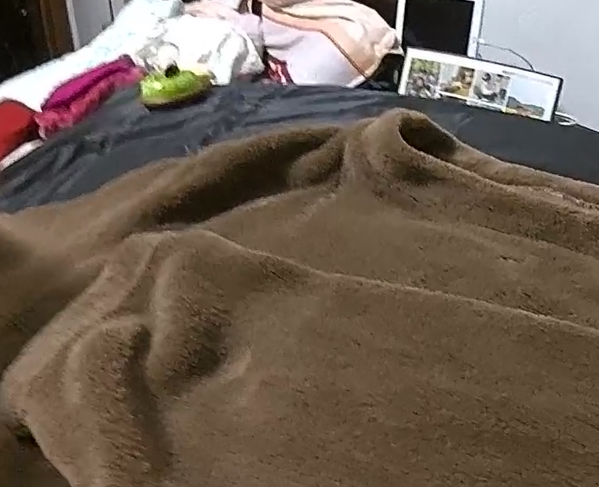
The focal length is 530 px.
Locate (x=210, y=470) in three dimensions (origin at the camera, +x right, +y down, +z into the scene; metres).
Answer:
(-0.028, 0.065, 0.144)

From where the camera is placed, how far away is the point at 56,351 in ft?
0.59

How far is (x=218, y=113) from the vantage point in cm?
48.9

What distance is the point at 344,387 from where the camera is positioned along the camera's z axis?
17.0cm

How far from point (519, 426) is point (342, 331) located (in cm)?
7.4

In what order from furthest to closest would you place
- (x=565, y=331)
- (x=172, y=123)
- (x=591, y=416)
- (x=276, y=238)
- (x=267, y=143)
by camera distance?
(x=172, y=123)
(x=267, y=143)
(x=276, y=238)
(x=565, y=331)
(x=591, y=416)

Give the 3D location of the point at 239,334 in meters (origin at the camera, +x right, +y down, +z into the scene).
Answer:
(-0.022, 0.033, 0.194)

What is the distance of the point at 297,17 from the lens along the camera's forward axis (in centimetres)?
124.8

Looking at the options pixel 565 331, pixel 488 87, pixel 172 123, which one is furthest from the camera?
pixel 488 87

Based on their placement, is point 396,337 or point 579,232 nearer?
point 396,337

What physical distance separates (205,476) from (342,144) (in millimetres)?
213

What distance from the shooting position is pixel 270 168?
305mm

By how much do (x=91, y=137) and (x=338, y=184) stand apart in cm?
29.7

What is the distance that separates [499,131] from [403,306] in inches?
10.19

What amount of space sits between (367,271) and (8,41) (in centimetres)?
449.5

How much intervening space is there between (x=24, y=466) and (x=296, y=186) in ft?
0.68

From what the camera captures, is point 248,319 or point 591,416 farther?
point 248,319

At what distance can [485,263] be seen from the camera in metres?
0.22

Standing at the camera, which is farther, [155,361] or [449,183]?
[449,183]

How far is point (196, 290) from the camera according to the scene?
20.8 centimetres

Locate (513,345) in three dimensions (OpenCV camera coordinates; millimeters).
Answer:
(76, 35, 176)

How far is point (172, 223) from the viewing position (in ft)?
0.94

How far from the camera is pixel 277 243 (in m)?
0.26
